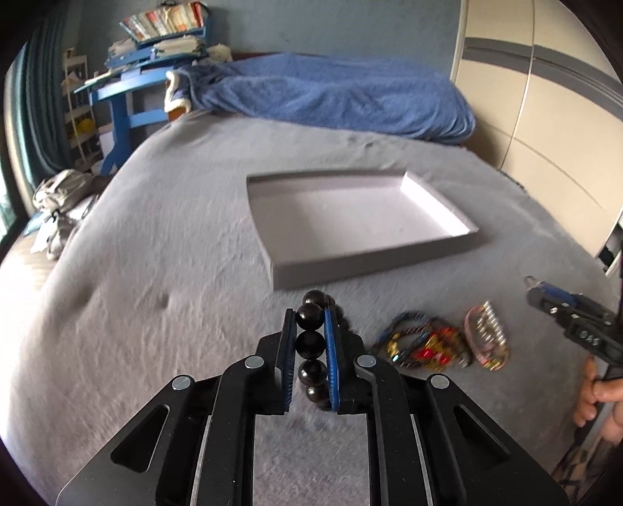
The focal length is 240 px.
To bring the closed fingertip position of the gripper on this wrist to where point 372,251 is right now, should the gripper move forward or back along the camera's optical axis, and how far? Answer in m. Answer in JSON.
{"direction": "forward", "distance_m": 0.090}

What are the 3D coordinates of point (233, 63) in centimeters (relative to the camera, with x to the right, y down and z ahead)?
(-41.8, -102.9, 90.9)

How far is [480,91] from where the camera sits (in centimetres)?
113.4

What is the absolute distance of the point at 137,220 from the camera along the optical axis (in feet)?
0.88

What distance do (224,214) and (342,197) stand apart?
18.0cm

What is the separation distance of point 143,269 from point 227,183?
215 mm

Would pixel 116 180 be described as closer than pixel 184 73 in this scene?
Yes

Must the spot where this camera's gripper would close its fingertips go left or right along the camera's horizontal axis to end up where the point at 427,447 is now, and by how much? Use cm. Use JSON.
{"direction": "right", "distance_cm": 3.3}

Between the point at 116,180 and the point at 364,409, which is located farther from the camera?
the point at 116,180

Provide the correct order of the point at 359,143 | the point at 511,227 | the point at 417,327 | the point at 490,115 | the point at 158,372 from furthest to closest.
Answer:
the point at 490,115 > the point at 359,143 > the point at 511,227 > the point at 417,327 > the point at 158,372

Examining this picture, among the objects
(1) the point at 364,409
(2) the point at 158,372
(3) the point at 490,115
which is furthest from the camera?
(3) the point at 490,115

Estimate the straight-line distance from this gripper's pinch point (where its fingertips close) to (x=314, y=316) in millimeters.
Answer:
17

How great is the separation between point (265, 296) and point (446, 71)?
7.525ft

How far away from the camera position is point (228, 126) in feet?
2.23

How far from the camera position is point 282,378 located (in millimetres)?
70

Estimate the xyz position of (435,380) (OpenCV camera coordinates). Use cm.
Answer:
(3.9, 3.9, 6.1)

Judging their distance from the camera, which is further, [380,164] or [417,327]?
[380,164]

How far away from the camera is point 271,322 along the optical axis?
19.8 centimetres

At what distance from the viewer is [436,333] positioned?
0.607 ft

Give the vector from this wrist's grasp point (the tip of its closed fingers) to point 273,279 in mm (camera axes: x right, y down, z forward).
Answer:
(-33, -16, 75)

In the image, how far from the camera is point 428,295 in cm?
23.6

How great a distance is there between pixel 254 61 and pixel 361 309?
130.6 cm

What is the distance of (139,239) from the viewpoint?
0.24 m

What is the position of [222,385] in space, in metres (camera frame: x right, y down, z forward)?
(-0.027, 0.038, 0.061)

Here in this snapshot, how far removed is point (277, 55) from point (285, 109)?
454 millimetres

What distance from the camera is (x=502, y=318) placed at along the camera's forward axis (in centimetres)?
21.5

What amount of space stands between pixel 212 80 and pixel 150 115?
87.1 cm
